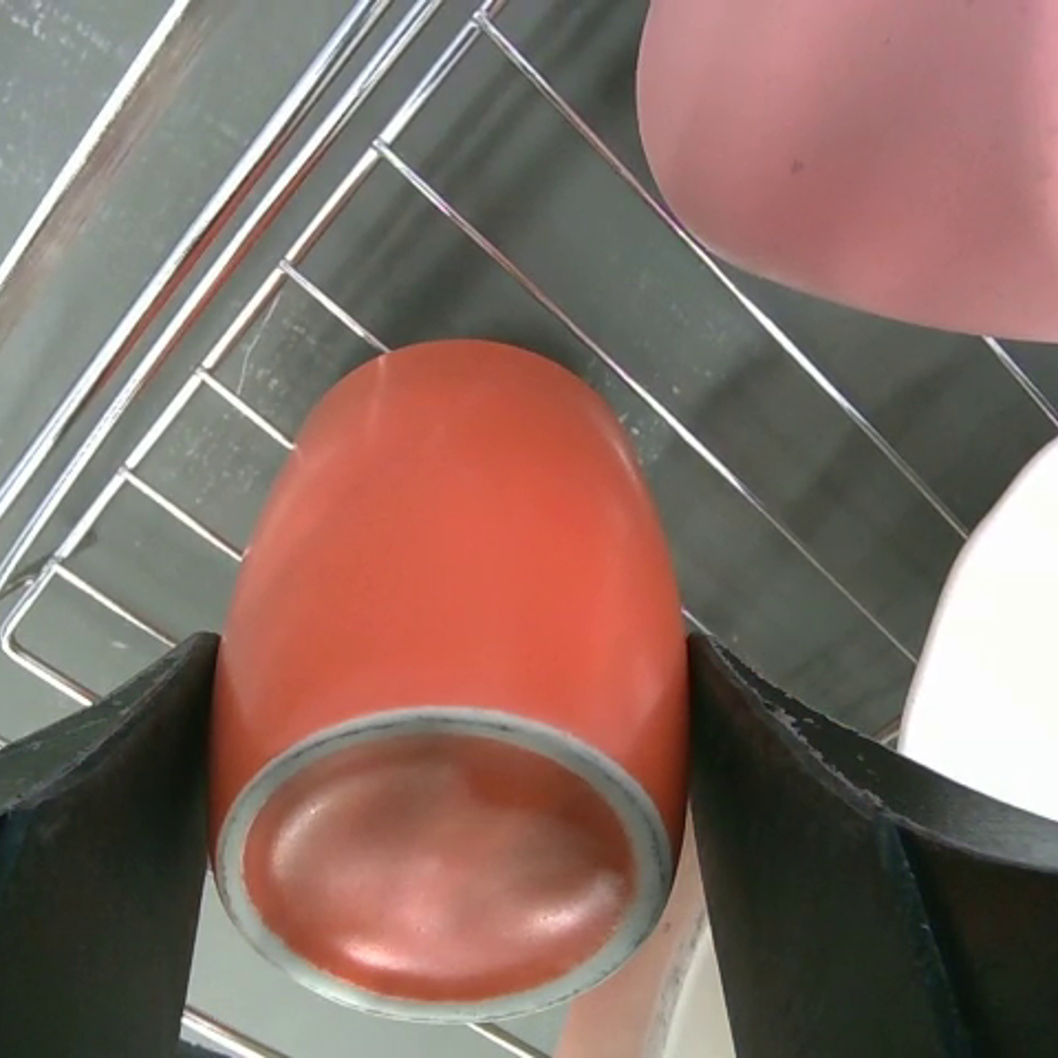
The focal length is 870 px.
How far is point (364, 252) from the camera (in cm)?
19.8
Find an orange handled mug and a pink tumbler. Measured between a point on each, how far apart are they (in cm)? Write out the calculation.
Orange handled mug: at (450, 662), depth ~ 9.8 cm
Pink tumbler: at (924, 155), depth ~ 8.4 cm
Difference across the image ~ 7.0 cm
Depth difference = 9.8 - 8.4 = 1.4 cm
Straight-line distance = sqrt(difference across the image**2 + depth difference**2) = sqrt(7.0**2 + 1.4**2) = 7.1 cm
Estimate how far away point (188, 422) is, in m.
0.214
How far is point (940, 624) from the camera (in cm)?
15.7
